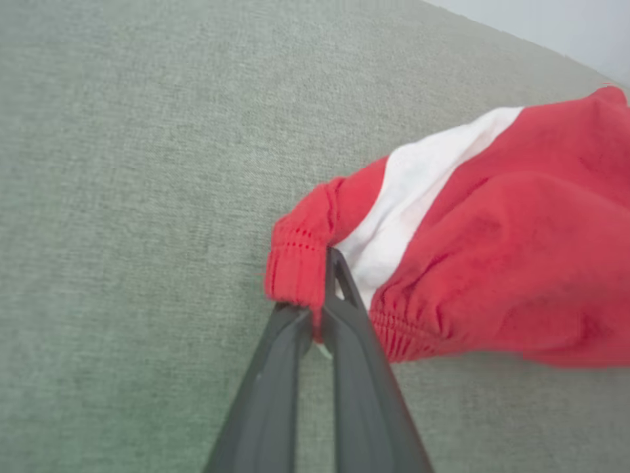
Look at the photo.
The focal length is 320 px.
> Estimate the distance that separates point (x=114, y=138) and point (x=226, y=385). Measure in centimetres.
11.0
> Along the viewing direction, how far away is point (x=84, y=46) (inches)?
6.0
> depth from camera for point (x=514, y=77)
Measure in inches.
10.7
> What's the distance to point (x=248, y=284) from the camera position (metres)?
0.123
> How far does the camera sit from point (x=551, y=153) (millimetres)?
168
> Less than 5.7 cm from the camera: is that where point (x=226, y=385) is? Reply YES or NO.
NO
